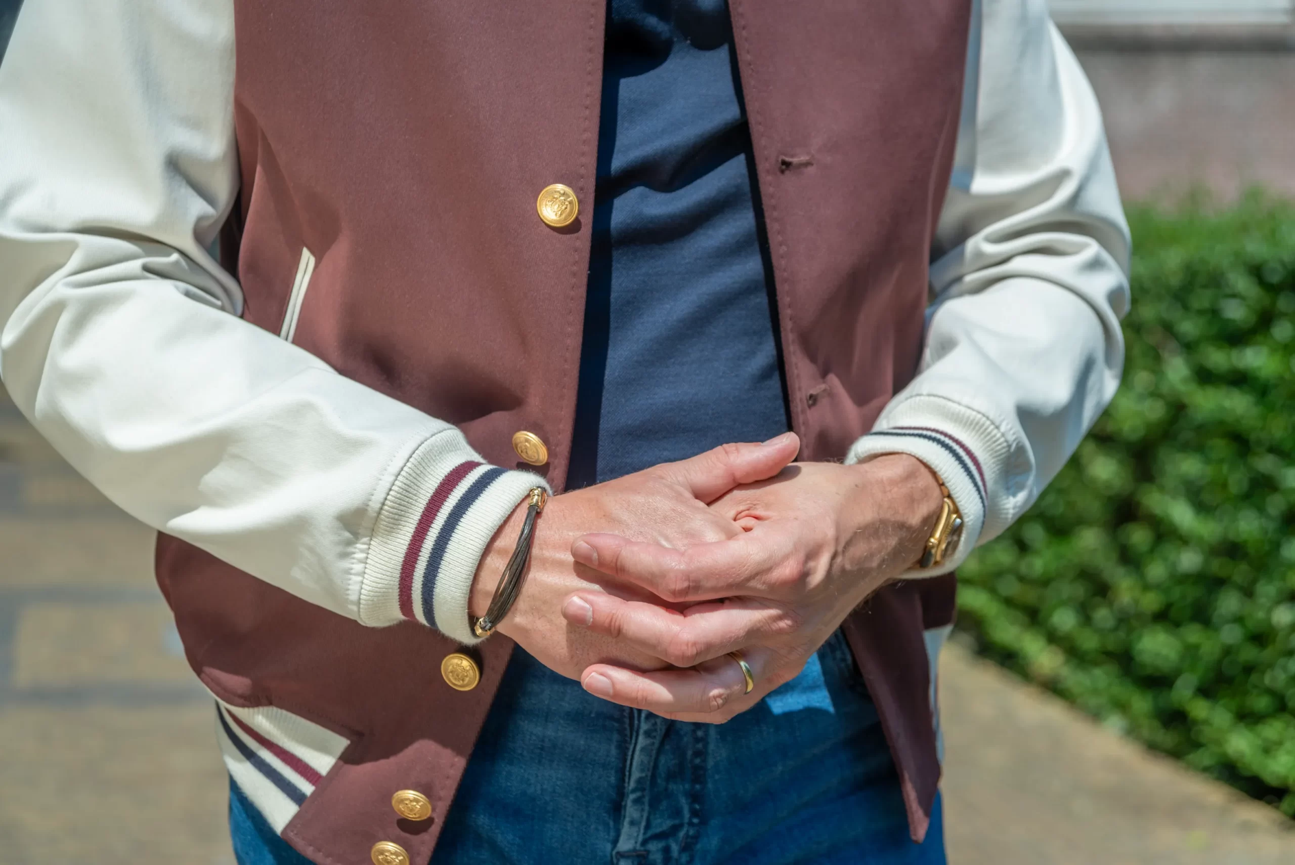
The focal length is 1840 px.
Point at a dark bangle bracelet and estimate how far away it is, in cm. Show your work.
Position in the image: (512, 570)
Endpoints: (486, 636), (543, 488)
Size in the image = √((543 − 486)² + (636 − 488)²) = 159 px
Actual size ≈ 6.8 cm
Distance from the camera = focal length × actual size ÷ size in the image = 1840 × 6.8 ÷ 159 = 78.7 cm
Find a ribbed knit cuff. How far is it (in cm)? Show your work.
Position in the image: (438, 535)
Endpoints: (391, 623), (477, 455)
Size in the image = √((477 − 391)² + (623 − 455)²) = 189 px
Actual size ≈ 8.1 cm
Distance from the camera = focal length × actual size ÷ size in the image = 1840 × 8.1 ÷ 189 = 78.9 cm
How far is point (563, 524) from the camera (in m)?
0.801
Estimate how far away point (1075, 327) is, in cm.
96.2
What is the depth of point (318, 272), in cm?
86.0
